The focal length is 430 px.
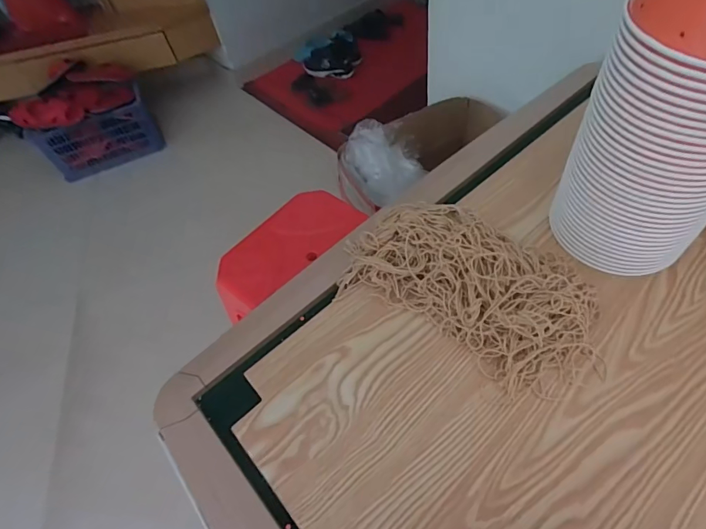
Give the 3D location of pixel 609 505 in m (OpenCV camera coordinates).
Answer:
(0.232, 0.218, 0.374)

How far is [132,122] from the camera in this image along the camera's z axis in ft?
5.942

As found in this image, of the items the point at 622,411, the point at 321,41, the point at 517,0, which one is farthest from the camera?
the point at 321,41

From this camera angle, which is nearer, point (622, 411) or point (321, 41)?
point (622, 411)

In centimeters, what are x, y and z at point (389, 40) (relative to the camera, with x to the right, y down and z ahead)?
(19.9, -119.3, 228.9)

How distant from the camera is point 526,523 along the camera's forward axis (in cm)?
37.6

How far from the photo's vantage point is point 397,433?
436 mm

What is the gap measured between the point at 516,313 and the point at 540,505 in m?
0.177

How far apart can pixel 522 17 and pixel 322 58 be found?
137.1cm

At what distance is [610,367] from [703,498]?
0.434 ft

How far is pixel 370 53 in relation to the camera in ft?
7.337

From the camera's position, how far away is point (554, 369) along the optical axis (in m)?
0.443

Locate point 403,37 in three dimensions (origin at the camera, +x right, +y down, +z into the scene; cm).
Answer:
(27.3, -120.5, 227.6)

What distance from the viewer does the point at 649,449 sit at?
0.393 metres

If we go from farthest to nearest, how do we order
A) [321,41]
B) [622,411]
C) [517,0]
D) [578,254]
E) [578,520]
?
[321,41] > [517,0] > [578,254] > [622,411] > [578,520]

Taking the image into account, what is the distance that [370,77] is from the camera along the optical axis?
204.6cm

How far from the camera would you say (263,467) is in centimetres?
43.5

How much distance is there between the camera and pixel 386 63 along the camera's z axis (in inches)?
83.71

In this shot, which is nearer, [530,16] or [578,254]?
[578,254]

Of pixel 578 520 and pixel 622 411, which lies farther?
pixel 622 411

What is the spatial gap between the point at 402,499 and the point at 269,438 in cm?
14.6

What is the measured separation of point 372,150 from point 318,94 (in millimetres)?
1126

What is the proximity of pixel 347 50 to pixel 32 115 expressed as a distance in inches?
52.27
